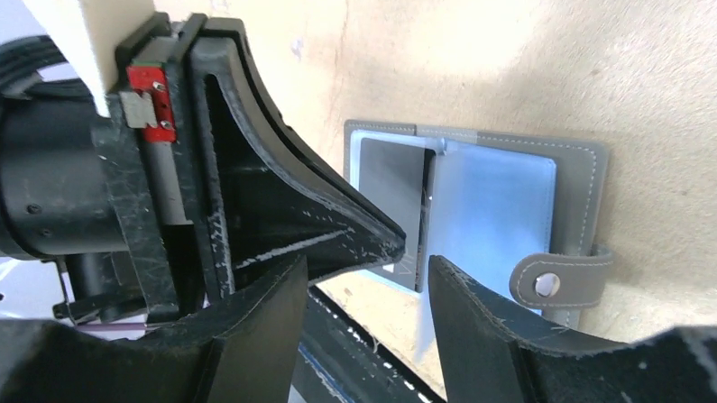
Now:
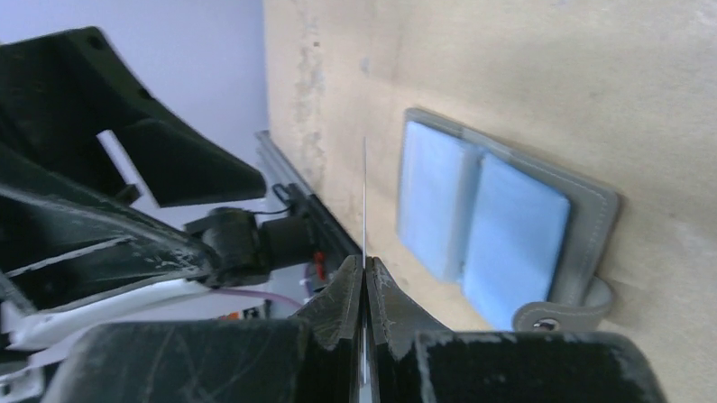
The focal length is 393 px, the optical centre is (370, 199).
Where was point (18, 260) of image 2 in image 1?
moved
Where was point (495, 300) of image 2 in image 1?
hidden
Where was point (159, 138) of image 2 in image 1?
moved
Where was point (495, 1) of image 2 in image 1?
out of view
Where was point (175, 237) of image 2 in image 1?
moved
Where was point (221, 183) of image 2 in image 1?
moved
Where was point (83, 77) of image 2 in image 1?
moved
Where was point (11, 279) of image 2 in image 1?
moved
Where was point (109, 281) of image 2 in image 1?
moved
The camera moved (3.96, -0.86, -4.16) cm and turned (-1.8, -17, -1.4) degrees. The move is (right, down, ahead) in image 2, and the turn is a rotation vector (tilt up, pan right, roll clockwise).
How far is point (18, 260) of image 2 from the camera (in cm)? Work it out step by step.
Same point in image 1: it moved, so can't triangulate
Depth by eye ≈ 15.9 cm
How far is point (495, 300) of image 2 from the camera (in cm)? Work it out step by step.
Same point in image 1: hidden, so can't triangulate
Depth by eye ≈ 21.9 cm
